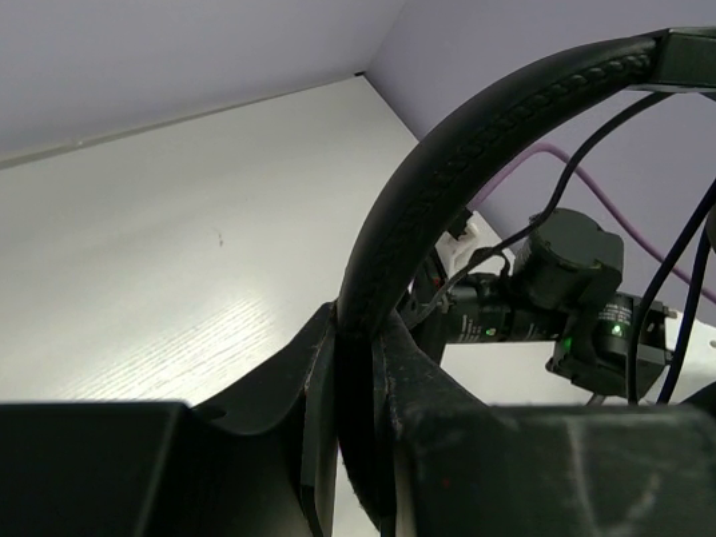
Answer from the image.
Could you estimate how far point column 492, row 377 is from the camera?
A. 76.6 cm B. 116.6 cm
A. 76.6 cm
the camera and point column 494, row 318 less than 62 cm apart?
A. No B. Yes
B. Yes
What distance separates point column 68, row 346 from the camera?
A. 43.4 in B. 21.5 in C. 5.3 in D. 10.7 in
B. 21.5 in
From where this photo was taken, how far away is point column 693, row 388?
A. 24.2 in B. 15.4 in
B. 15.4 in
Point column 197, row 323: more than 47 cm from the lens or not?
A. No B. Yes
B. Yes
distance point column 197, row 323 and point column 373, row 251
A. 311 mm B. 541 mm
B. 541 mm
